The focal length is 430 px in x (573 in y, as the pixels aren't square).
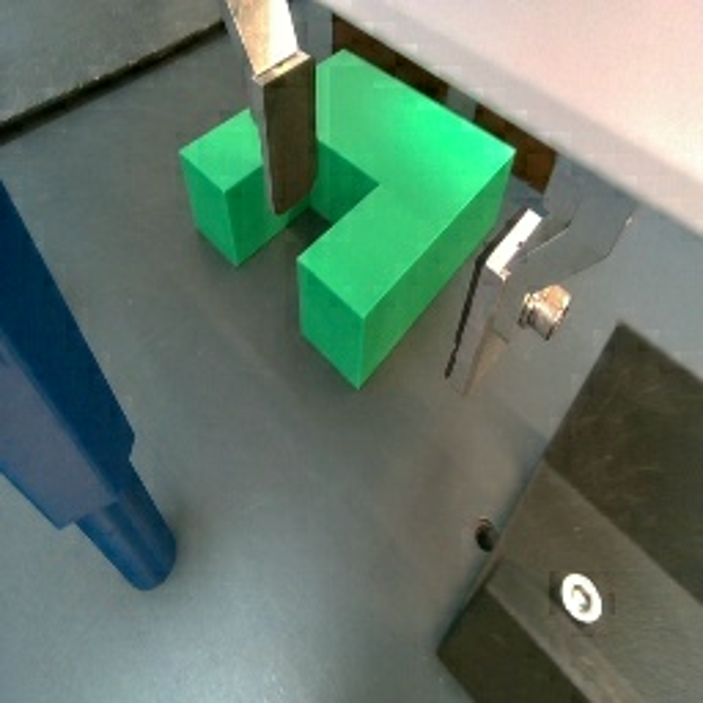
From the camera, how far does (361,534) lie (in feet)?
0.438

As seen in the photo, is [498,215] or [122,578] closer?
[122,578]

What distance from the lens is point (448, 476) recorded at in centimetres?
14.3

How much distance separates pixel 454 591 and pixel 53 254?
19.2 cm

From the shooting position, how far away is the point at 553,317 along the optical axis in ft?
0.360

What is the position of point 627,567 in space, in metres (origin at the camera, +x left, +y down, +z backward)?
(-0.083, 0.047, -0.124)

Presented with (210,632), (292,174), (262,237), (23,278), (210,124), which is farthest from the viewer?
(210,124)

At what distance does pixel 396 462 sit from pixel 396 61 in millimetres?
184

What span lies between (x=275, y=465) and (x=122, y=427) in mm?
61

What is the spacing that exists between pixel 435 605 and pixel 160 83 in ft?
0.854

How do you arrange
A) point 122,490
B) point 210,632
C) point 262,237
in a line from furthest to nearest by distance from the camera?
point 262,237, point 210,632, point 122,490

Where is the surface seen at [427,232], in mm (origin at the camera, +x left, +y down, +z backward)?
(-30, -33, -155)

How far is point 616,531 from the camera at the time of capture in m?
0.129

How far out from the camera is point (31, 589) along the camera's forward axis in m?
0.123

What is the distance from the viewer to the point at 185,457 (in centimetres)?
14.4

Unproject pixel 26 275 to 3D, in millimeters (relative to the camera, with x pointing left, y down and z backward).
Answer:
(45, -8, -61)

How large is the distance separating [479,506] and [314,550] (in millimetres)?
54

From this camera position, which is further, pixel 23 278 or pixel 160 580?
pixel 160 580

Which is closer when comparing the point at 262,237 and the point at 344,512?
the point at 344,512

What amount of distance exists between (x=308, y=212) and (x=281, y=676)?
14.7 cm

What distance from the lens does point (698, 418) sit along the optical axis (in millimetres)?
118

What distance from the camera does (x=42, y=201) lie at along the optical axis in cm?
20.3

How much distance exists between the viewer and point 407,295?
0.510 feet
